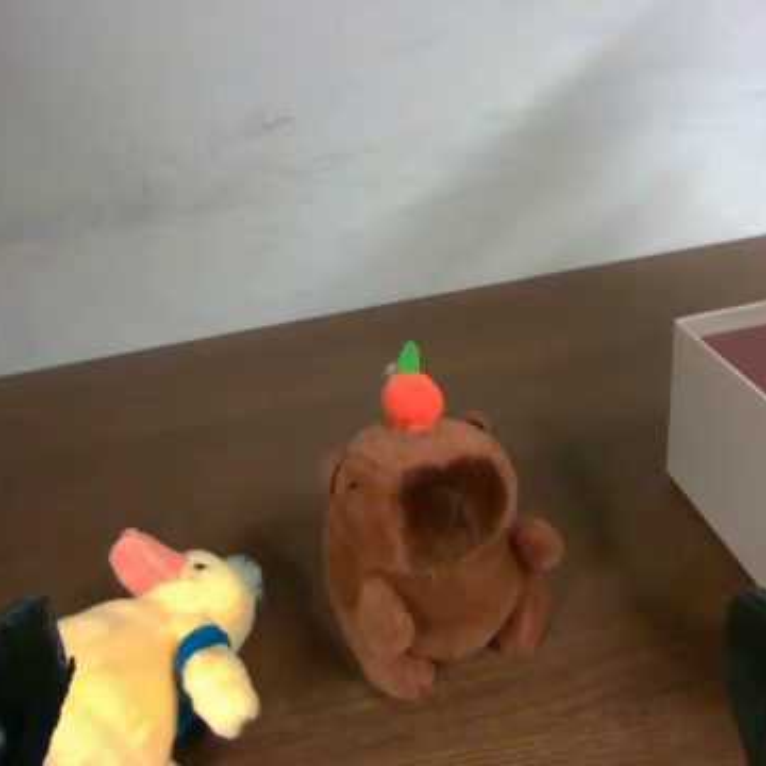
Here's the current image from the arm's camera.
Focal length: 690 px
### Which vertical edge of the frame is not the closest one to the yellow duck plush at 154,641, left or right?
Right

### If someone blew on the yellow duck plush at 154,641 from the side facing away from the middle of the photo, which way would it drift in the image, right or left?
Right

